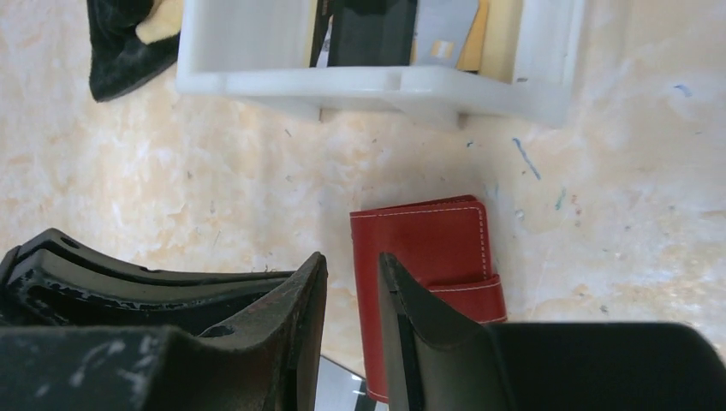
how far is it the point at [206, 50] to the white tray at [377, 86]
A. 9 in
B. 18 in
C. 37 in
D. 4 in
D. 4 in
how far is it the point at [466, 129] to the point at [252, 145]
A. 3 in
B. 6 in
B. 6 in
how far is it the point at [358, 59] to the point at [510, 366]
A. 8 in
B. 17 in
C. 37 in
D. 4 in
A. 8 in
